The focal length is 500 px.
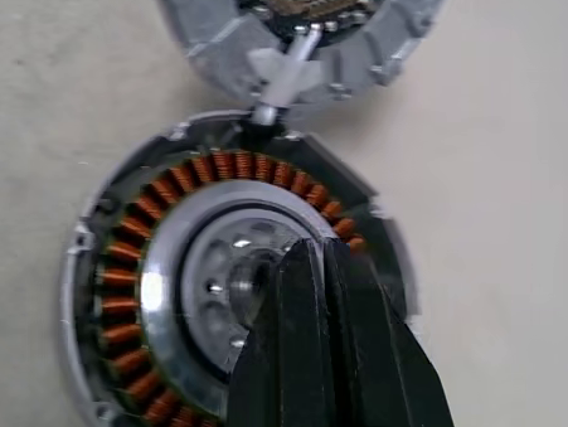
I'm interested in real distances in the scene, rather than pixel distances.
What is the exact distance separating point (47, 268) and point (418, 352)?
8.7 centimetres

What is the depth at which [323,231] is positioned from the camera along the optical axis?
0.132m

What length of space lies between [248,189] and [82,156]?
45 mm

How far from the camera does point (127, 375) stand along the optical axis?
3.88 inches

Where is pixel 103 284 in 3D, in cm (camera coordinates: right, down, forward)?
(-3.7, 1.4, 10.1)

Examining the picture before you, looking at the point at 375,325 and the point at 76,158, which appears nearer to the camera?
the point at 375,325

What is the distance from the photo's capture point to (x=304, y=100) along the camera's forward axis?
12.9 cm

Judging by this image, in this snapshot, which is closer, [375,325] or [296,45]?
[375,325]

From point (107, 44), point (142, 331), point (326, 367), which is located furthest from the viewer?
point (107, 44)

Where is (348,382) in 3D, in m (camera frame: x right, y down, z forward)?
(0.008, 0.022, 0.068)

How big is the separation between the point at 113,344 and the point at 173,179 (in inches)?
1.54

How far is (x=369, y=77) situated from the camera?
0.140m

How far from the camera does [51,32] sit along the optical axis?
13.3cm

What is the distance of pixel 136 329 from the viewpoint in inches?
3.99

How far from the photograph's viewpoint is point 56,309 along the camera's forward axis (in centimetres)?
11.5

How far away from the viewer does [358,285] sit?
81 millimetres

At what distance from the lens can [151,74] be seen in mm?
145

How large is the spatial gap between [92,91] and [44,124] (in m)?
0.017

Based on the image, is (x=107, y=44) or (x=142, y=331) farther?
(x=107, y=44)

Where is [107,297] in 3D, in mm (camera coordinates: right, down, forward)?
(-36, 17, 101)

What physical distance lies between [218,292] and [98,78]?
71 mm

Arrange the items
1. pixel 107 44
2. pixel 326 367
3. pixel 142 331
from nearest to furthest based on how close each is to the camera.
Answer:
pixel 326 367
pixel 142 331
pixel 107 44
